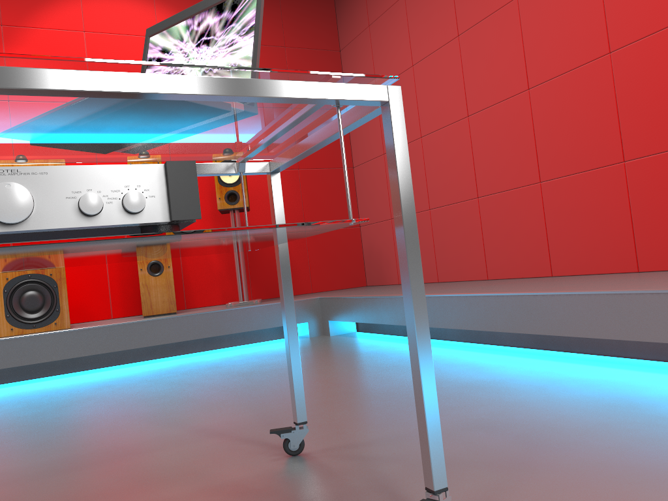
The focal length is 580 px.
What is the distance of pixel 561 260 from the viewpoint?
9.73 ft

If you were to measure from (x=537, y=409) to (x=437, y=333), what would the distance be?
1500mm

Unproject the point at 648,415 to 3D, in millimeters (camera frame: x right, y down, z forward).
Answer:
(719, 378, 1324)

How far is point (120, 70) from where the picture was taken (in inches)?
28.1

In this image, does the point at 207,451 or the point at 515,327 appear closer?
the point at 207,451

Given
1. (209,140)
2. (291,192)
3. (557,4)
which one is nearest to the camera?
(209,140)

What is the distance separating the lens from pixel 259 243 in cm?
108

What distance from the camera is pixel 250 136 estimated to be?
3.65 feet

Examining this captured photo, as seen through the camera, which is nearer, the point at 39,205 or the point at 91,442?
the point at 39,205

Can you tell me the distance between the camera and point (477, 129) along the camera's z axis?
11.3 ft

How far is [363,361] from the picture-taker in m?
2.55

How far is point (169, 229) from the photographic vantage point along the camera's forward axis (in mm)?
785

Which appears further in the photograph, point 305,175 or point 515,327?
point 305,175

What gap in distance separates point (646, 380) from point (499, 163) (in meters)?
1.88

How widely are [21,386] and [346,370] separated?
1770 mm

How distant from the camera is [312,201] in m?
4.67

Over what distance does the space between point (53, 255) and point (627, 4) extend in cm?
263

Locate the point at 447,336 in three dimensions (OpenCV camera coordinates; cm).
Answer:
(57, 43, 290)

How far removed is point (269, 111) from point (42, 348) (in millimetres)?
2636

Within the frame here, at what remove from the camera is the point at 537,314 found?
2.08 m

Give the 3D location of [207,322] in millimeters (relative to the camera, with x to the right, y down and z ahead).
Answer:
(-750, 428, 3436)

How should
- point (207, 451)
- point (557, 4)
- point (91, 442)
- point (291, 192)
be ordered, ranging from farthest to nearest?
point (291, 192) > point (557, 4) > point (91, 442) > point (207, 451)

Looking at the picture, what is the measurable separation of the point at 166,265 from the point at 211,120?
277cm
